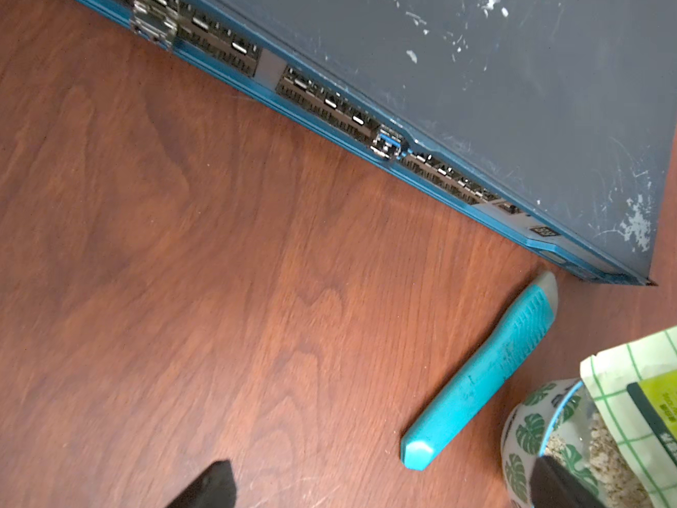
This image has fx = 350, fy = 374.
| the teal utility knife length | 154 mm. |
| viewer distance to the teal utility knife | 234 mm. |
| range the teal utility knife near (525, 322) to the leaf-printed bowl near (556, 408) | 54 mm. |
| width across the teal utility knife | 27 mm. |
